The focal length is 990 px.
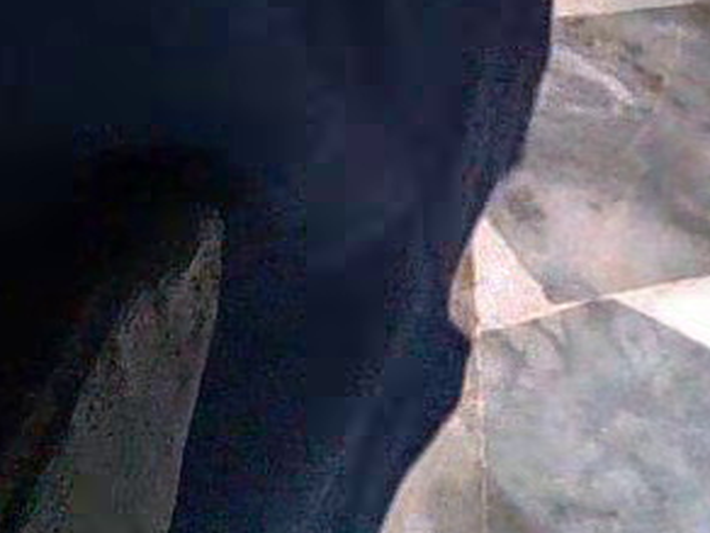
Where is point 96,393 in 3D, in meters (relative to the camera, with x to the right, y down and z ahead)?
(-0.017, 0.008, 0.070)

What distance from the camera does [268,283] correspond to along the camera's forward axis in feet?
0.372

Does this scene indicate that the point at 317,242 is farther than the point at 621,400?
No

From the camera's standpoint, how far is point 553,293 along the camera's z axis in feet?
2.819

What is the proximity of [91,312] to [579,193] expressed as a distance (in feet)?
2.842

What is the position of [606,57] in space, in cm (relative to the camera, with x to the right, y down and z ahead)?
(25.8, -21.5, 97.9)

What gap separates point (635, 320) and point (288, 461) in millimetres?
767

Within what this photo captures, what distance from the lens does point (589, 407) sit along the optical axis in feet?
2.673

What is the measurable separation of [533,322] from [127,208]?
77.9 cm

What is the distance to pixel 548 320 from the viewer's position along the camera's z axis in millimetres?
847

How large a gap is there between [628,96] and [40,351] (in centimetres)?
95.2

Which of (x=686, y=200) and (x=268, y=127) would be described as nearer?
(x=268, y=127)

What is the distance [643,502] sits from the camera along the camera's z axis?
781 mm

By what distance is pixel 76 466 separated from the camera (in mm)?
68

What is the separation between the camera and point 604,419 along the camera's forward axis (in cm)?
81.0

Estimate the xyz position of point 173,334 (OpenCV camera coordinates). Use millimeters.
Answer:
(-14, 5, 84)

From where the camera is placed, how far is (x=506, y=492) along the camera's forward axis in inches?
30.76

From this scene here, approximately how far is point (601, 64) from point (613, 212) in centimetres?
17.4

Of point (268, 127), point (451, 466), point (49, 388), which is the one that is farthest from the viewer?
point (451, 466)

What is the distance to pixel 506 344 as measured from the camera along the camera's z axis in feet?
2.741

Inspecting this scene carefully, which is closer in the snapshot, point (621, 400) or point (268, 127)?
point (268, 127)

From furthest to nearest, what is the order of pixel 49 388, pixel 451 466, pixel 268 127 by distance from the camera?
pixel 451 466 > pixel 268 127 > pixel 49 388
